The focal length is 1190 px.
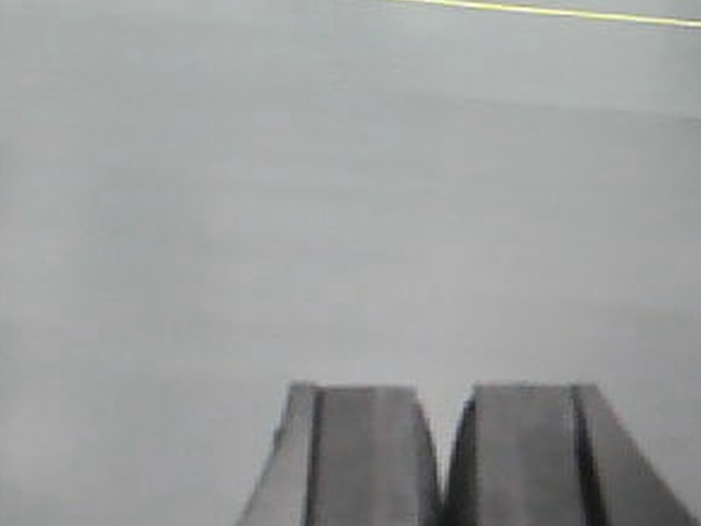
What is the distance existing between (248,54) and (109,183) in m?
0.974

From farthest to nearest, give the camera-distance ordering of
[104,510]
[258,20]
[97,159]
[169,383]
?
[258,20]
[97,159]
[169,383]
[104,510]

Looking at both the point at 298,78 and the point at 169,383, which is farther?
the point at 298,78

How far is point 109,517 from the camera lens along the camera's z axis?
1565 mm

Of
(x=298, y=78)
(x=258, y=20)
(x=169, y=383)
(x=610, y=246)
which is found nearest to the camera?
(x=169, y=383)

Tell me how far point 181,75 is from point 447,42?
0.866 meters

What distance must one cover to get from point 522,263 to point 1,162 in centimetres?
113.3

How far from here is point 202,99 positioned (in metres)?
3.002

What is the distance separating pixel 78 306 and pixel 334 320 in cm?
42.6

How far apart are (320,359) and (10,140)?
1120mm

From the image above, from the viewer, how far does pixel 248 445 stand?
5.590 feet

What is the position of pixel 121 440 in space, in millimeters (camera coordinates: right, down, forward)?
(-314, 243, 1709)

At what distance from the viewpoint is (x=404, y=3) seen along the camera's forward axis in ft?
12.891

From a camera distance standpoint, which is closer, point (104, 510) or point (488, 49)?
point (104, 510)

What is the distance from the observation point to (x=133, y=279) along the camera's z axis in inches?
83.78

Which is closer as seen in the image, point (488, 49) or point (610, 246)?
point (610, 246)

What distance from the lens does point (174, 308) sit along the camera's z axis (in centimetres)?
204.0

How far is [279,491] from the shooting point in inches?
4.05

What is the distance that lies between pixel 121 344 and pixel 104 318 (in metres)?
0.093

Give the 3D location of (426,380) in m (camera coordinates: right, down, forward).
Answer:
(0.119, 0.182, 1.861)

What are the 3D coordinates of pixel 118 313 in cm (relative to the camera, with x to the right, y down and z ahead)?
(-38.2, 8.1, 202.5)

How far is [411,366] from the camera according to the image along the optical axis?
1.912m

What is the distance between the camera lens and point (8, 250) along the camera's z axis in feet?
7.254
